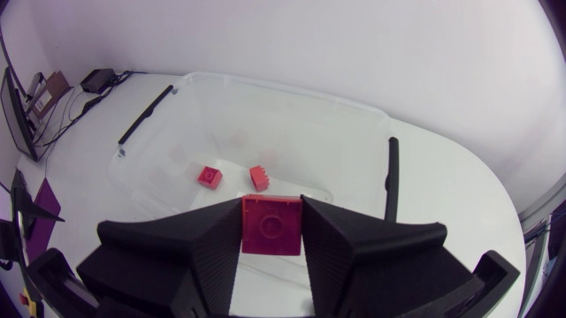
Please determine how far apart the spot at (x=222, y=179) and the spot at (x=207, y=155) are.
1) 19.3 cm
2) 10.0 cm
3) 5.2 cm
3) 5.2 cm
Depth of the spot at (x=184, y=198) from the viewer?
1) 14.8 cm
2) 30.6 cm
2) 30.6 cm
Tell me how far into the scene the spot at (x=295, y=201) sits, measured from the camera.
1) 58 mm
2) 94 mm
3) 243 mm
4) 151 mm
2) 94 mm
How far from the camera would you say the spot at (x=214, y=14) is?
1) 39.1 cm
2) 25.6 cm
1) 39.1 cm
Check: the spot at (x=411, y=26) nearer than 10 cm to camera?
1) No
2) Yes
1) No
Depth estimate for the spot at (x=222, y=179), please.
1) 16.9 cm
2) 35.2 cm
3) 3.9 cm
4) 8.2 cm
2) 35.2 cm
